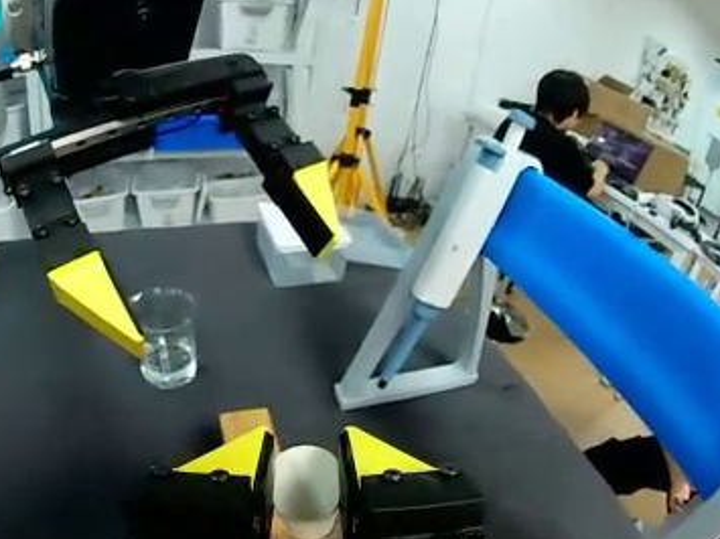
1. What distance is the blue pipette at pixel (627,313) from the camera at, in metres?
About 0.195 m.
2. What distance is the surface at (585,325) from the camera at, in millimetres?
About 217 mm.
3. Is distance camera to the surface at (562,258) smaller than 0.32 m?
Yep.
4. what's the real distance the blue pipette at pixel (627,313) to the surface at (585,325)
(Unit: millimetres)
About 28 mm.
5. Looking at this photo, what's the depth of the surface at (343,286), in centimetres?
About 58.8 cm.
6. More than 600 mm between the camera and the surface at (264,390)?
Nope.
